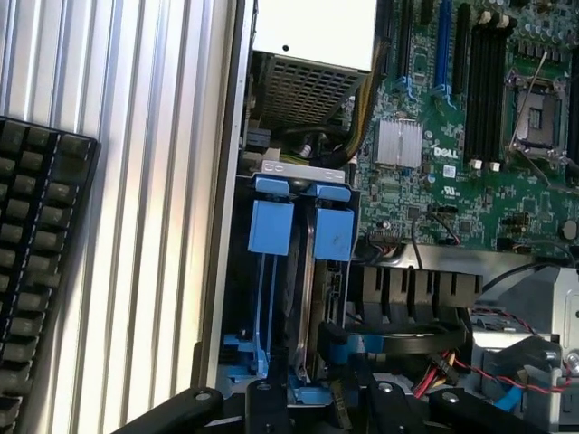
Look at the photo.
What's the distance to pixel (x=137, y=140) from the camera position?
32 cm
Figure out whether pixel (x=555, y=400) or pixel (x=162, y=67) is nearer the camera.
pixel (x=555, y=400)
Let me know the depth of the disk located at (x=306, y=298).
19 cm
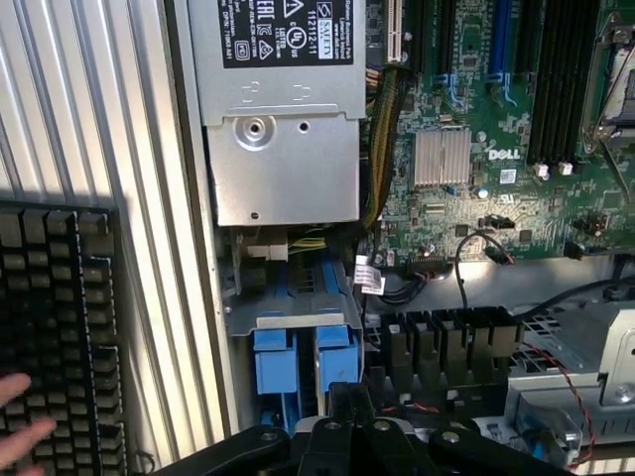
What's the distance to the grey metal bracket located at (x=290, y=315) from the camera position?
20 cm
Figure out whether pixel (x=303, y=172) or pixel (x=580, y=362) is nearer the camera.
pixel (x=303, y=172)
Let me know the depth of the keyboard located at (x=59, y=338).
33 cm
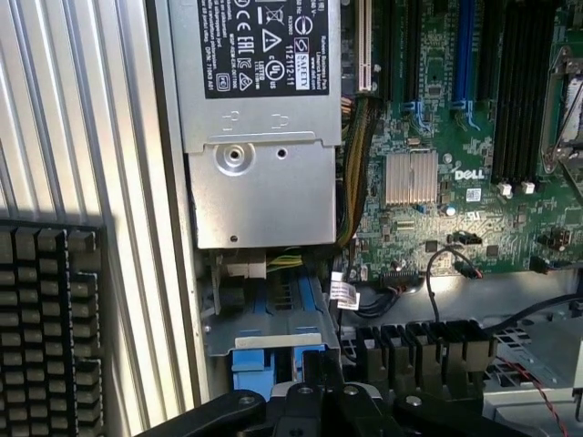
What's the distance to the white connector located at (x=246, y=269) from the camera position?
23 cm
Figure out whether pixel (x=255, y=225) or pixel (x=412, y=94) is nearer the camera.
pixel (x=255, y=225)
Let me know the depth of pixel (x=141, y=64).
29 cm
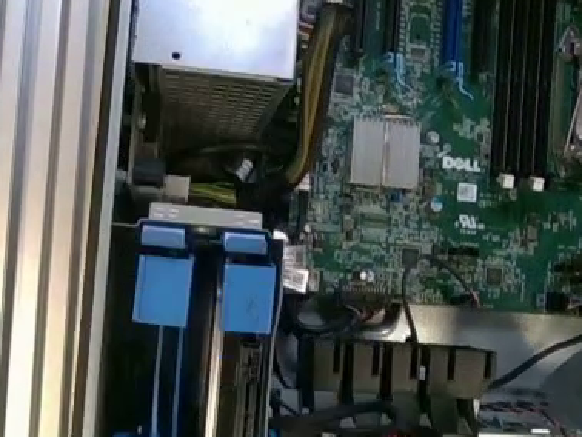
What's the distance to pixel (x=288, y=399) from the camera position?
29 cm
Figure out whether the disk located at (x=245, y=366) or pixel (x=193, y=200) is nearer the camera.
the disk located at (x=245, y=366)
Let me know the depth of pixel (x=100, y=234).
21 cm
